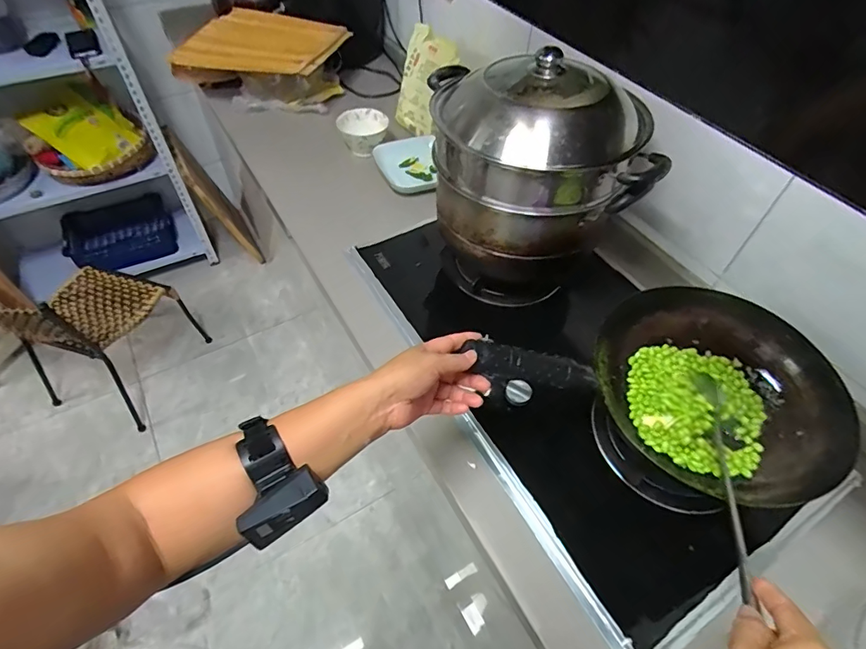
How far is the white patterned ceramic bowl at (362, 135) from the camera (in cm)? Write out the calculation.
Opposite edges: (335, 123), (389, 123)
Real span ≈ 13.2 cm
Span in the image = 389 - 335 = 54 px
Focal length ≈ 460 px
Depth = focal length × real span / span in the image = 460 × 13.2 / 54 = 112.4 cm
